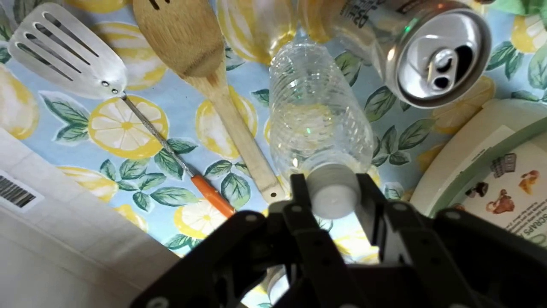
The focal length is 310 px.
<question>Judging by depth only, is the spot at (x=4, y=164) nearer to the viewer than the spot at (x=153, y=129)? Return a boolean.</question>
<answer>false</answer>
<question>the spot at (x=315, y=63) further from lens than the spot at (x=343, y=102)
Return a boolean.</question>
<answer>true</answer>
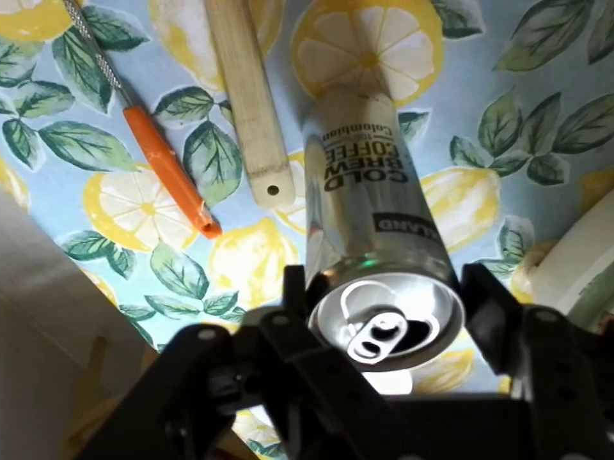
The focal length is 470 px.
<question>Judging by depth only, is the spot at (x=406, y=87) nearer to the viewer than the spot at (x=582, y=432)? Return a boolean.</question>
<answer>false</answer>
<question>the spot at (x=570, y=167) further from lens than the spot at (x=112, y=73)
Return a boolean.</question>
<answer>true</answer>
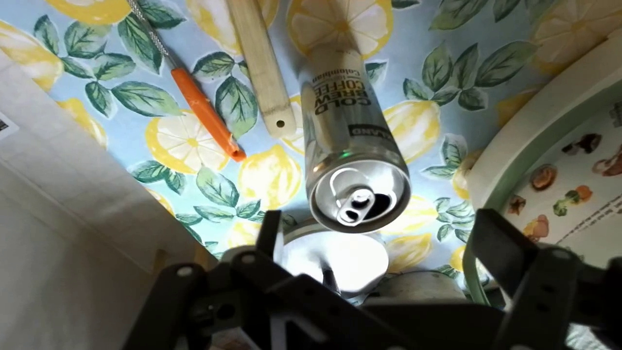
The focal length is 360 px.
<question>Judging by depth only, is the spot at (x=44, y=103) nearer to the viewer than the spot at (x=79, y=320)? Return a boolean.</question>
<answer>true</answer>
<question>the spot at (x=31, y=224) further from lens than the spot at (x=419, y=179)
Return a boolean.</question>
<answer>true</answer>
